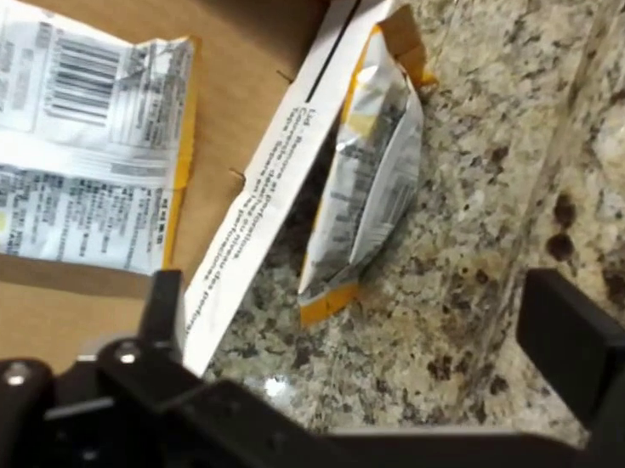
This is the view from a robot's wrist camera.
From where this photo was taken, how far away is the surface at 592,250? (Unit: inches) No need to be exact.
Roughly 8 inches.
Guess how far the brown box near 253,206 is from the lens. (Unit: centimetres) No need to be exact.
Roughly 24 centimetres.
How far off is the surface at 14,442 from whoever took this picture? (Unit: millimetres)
Roughly 86 millimetres.
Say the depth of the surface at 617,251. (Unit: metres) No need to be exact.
Roughly 0.20 metres.
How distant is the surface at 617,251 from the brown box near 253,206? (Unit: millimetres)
Roughly 123 millimetres.
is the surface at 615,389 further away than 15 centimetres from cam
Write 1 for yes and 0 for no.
0
